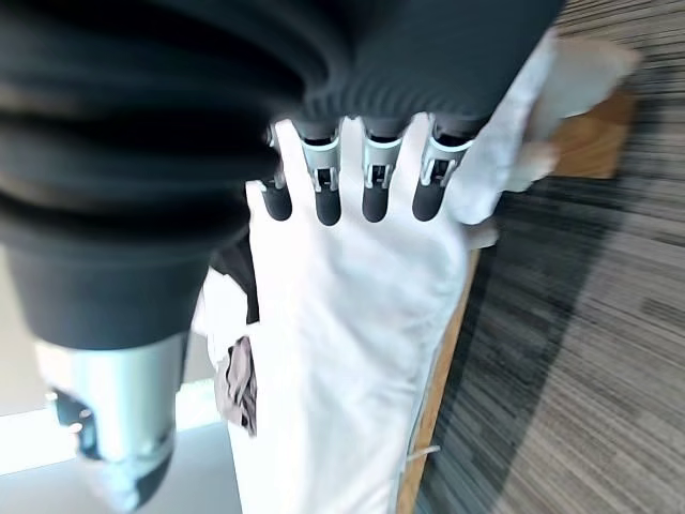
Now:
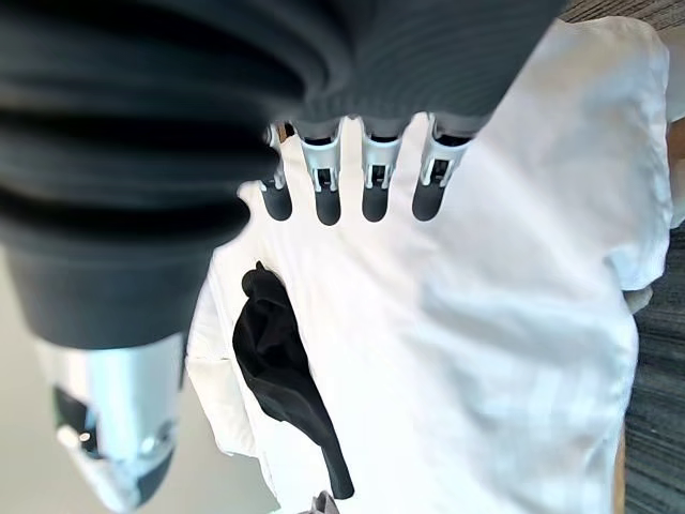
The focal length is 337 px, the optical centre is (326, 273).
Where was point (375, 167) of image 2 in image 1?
on the gripper
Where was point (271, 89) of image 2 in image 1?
on the gripper
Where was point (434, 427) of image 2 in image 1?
[307, 263]
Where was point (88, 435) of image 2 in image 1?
on the gripper
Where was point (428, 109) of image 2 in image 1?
on the gripper
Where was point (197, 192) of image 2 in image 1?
on the gripper
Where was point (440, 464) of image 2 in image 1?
[304, 288]
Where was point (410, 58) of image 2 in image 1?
on the gripper
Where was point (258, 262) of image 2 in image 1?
hidden
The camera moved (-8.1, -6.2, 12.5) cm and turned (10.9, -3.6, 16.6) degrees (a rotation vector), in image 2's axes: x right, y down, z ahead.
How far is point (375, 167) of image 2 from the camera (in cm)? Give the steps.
Same point in image 1: it moves with the camera, so can't triangulate
Depth ≈ 15.7 cm
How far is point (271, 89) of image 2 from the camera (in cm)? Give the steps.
Same point in image 1: it moves with the camera, so can't triangulate
Depth ≈ 5.9 cm
